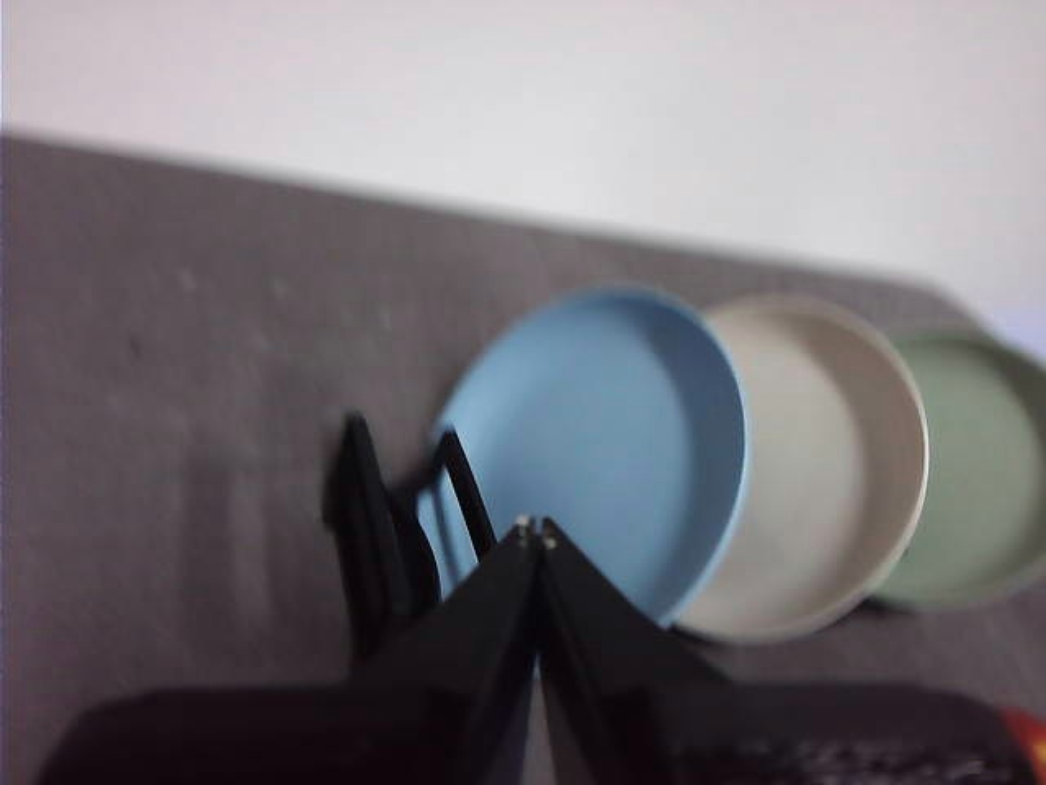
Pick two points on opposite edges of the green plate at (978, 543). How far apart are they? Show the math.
Physical span: about 18.2 cm
Edge pixels: (958, 606), (981, 337)
Span in the image = sqrt((981 - 958)^2 + (606 - 337)^2) = 270 px
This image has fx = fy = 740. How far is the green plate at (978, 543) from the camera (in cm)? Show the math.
Depth = focal length * physical span / span in the image = 740 * 18.2 / 270 = 49.9 cm
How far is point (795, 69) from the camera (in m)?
0.802
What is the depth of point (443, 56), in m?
0.683
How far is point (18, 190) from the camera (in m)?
0.546
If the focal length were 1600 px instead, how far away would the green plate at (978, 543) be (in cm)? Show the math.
Depth = focal length * physical span / span in the image = 1600 * 18.2 / 270 = 107.9 cm
